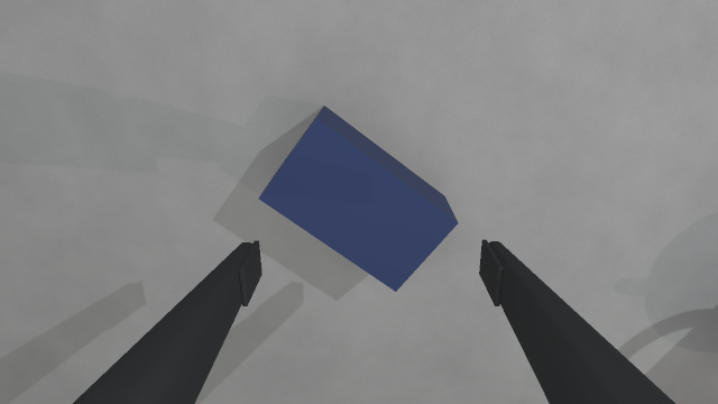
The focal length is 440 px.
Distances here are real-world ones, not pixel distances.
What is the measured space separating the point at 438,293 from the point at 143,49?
204 millimetres

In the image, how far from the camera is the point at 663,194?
239 mm

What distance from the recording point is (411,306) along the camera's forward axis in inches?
10.48

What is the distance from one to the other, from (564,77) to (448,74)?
0.189ft

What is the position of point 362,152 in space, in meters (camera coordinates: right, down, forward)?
(0.002, -0.022, 0.195)

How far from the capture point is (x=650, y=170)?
235mm

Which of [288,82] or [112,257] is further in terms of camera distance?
[112,257]

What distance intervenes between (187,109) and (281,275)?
0.10 meters

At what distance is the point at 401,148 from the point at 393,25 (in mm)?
60

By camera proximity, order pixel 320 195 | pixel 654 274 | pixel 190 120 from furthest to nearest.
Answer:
pixel 654 274 → pixel 190 120 → pixel 320 195

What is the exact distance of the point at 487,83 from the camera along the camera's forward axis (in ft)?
0.72

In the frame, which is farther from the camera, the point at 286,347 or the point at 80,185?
the point at 286,347

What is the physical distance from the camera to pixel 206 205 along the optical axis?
0.25m

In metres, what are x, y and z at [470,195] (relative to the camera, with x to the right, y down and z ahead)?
(0.061, -0.003, 0.241)

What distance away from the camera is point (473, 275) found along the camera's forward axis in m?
0.26

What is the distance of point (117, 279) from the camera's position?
0.863ft

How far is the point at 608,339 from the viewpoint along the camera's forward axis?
0.892 ft
